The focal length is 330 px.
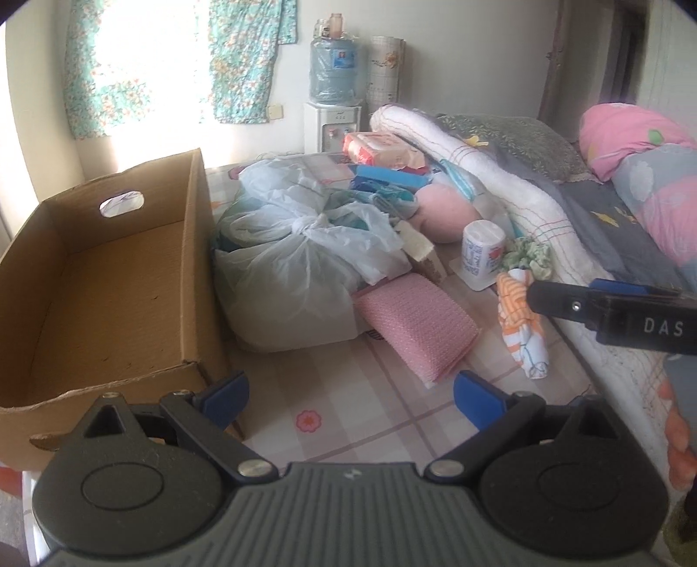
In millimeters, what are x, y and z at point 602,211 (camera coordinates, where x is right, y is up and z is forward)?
(560, 199, 550)

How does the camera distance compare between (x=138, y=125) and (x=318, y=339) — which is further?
(x=138, y=125)

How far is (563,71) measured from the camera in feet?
6.006

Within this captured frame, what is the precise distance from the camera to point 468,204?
383mm

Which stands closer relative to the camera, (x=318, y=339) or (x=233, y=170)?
(x=318, y=339)

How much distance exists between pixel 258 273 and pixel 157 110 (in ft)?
5.810

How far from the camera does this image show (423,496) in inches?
2.07

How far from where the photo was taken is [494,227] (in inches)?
13.86

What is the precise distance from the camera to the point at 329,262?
28.2 cm

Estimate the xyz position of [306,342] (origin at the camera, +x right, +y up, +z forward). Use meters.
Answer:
(-0.040, -0.036, 0.282)

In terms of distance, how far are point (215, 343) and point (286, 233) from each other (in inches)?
4.89

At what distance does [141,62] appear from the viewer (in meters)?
1.095

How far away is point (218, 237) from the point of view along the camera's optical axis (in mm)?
305

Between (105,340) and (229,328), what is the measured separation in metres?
0.157

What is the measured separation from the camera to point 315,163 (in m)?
0.598

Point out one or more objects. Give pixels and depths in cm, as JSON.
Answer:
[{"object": "cardboard box", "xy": [109, 279], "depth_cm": 35.2}, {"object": "checked sheet", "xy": [349, 419], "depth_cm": 25.5}, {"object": "tied plastic bag", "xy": [288, 266], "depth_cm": 26.9}, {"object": "pink sponge", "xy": [416, 322], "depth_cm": 27.7}, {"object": "orange striped cloth", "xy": [521, 332], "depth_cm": 28.5}]

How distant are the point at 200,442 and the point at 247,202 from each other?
0.290 metres

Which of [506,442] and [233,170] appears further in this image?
[233,170]
